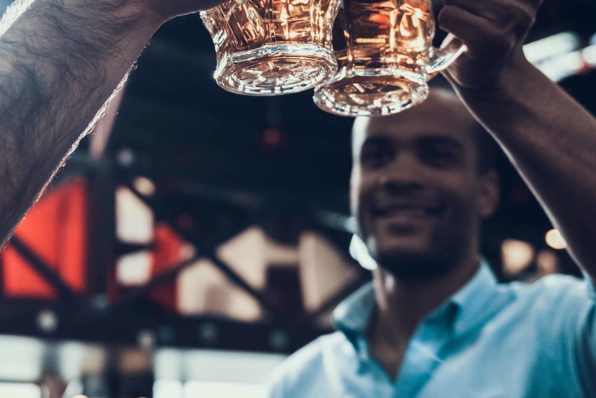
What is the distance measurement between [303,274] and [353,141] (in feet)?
29.0

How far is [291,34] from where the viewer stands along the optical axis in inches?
37.4

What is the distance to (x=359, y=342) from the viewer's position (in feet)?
6.01

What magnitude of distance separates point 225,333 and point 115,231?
145cm

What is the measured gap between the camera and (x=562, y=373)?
1.62 metres

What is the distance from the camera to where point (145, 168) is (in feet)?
28.4

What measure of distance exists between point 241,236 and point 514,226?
11.2 ft

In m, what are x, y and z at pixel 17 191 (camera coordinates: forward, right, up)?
(0.72, -0.22, 0.01)

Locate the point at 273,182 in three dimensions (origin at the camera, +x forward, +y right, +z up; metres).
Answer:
(9.60, -0.25, 0.16)

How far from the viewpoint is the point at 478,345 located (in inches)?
67.4

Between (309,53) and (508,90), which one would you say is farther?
(508,90)

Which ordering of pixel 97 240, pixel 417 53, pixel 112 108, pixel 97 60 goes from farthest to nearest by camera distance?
pixel 97 240 → pixel 112 108 → pixel 417 53 → pixel 97 60

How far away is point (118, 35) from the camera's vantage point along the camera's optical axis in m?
0.79

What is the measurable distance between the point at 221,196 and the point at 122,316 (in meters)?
1.91

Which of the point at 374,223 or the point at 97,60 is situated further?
the point at 374,223

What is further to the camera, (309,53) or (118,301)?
(118,301)

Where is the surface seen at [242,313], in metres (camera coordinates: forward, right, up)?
(9.77, -0.58, -1.17)

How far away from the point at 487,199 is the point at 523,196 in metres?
9.11

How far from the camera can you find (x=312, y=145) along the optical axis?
9.87m

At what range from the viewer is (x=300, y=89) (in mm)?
1009

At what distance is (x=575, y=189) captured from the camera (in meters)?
1.26

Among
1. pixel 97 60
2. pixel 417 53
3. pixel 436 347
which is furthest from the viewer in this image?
pixel 436 347

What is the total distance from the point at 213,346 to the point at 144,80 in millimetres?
2560
